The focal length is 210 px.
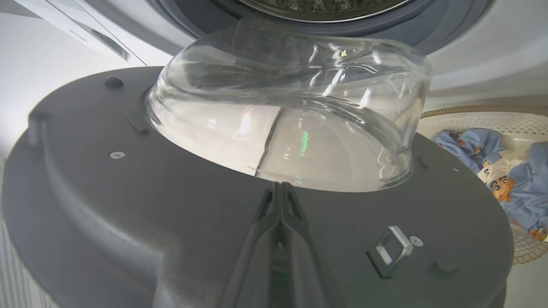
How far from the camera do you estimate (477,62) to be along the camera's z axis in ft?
0.78

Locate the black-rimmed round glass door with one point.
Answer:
(129,205)

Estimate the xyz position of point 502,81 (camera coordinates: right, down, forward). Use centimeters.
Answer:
(29.4, -8.8, 25.7)

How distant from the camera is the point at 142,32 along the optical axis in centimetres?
27.3

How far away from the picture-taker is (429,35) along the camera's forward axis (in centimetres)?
24.4

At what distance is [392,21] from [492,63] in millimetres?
149

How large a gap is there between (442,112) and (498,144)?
121mm

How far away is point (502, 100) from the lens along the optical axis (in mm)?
306

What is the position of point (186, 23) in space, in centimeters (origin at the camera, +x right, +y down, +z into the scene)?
(-9.9, -14.8, 24.5)

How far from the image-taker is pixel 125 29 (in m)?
0.26

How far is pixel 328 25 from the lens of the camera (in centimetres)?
38.0

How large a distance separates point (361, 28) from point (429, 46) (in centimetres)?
13.6

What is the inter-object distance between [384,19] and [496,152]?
336 mm

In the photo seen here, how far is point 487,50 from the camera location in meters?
0.21

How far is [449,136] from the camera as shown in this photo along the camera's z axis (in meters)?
0.45
